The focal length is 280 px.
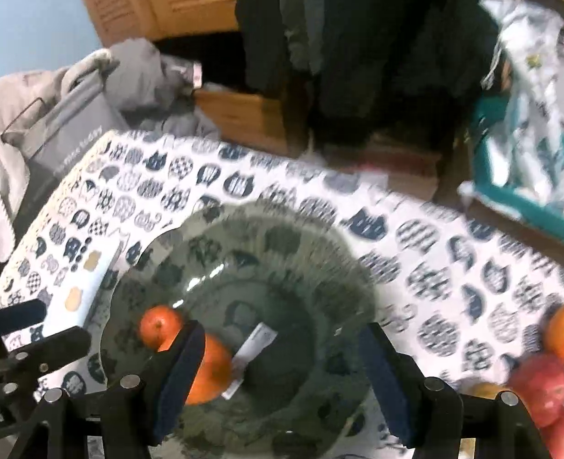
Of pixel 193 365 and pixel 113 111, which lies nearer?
pixel 193 365

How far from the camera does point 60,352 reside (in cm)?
10.3

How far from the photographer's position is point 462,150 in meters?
0.454

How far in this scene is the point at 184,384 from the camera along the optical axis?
3.24 inches

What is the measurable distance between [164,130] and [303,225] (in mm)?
641

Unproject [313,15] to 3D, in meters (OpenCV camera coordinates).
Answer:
(0.051, -0.354, 0.366)

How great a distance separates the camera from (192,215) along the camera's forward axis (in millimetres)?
302

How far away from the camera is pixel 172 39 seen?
71.5 centimetres

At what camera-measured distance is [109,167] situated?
393 mm

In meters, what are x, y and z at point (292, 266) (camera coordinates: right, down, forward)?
(0.011, 0.036, 0.276)

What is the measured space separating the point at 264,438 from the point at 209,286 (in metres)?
0.159

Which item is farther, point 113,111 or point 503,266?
point 113,111

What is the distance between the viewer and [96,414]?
0.185 ft

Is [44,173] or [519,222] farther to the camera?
[44,173]

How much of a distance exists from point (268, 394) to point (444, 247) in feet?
0.686

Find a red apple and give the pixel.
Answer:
(543, 388)

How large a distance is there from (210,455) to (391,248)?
9.99 inches

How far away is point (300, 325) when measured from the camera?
0.240 metres
